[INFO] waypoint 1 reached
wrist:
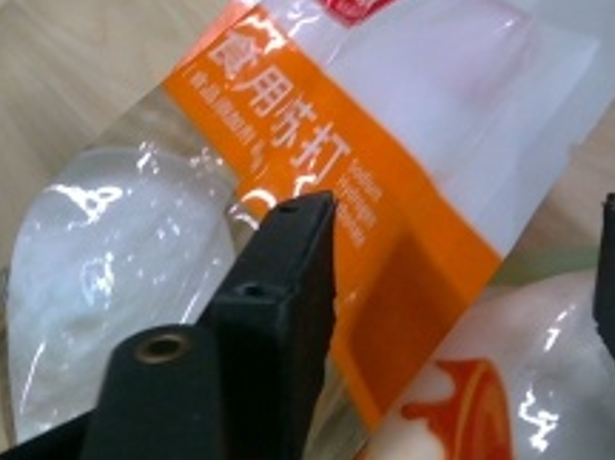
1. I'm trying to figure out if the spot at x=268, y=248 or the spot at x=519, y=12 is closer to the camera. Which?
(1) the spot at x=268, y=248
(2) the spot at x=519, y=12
1
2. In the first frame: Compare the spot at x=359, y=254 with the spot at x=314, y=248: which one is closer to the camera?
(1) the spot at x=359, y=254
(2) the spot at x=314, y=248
2
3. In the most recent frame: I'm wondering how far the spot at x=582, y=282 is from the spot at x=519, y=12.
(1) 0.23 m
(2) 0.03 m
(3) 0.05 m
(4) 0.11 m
3
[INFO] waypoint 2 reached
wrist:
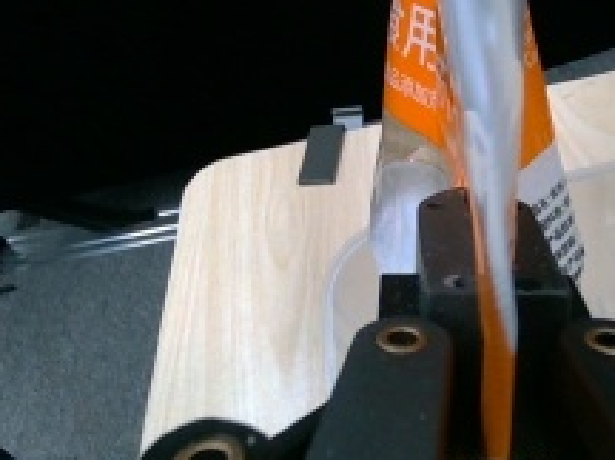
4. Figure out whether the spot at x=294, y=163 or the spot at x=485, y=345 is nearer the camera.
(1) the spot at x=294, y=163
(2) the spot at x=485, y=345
2
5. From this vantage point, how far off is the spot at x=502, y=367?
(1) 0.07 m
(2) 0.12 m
1
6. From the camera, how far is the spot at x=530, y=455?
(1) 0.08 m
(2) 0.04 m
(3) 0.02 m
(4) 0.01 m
1
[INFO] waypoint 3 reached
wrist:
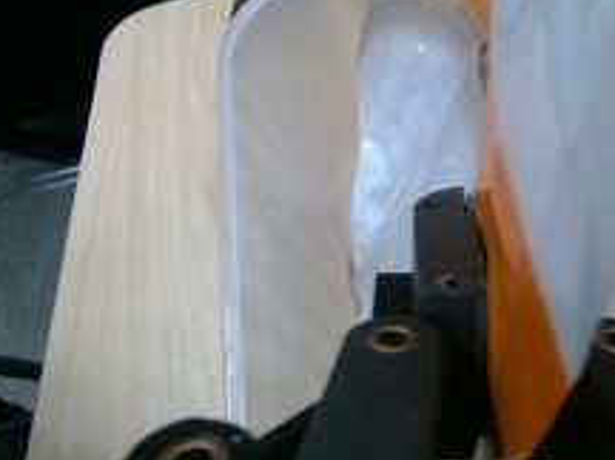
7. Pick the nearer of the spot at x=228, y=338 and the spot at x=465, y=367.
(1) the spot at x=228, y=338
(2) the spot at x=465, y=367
2
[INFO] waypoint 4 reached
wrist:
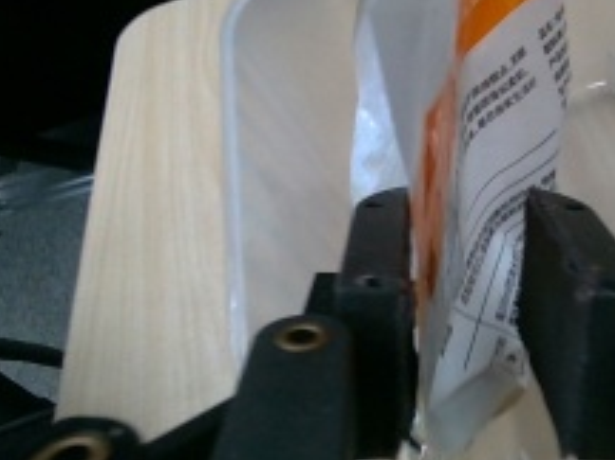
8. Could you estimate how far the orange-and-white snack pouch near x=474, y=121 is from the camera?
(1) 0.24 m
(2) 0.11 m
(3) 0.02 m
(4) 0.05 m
2
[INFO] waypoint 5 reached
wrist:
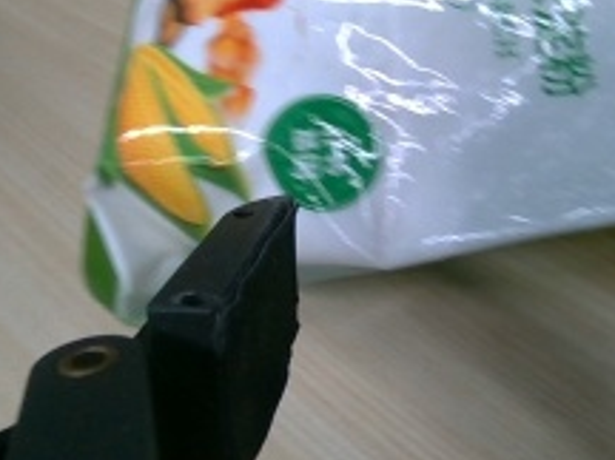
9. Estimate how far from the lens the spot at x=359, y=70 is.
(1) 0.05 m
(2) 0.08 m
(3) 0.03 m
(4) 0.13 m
4
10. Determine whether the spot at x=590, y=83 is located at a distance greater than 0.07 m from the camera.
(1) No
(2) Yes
2
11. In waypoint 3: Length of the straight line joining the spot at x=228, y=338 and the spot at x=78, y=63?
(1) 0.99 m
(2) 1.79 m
1
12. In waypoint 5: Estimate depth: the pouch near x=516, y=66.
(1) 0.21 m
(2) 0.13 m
2
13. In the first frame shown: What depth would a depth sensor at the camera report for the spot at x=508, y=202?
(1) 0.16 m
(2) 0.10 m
2
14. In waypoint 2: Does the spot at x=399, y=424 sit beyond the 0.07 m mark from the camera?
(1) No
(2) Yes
1
